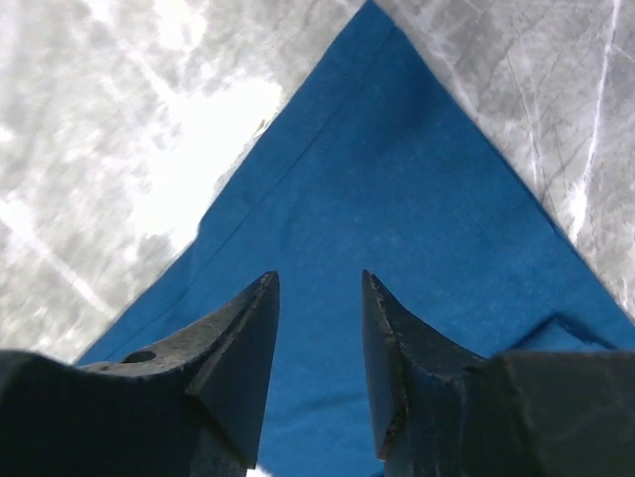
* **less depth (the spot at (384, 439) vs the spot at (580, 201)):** The spot at (384, 439)
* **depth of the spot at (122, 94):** 18.1 centimetres
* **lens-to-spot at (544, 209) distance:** 18.9 centimetres
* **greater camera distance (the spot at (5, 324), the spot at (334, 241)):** The spot at (5, 324)
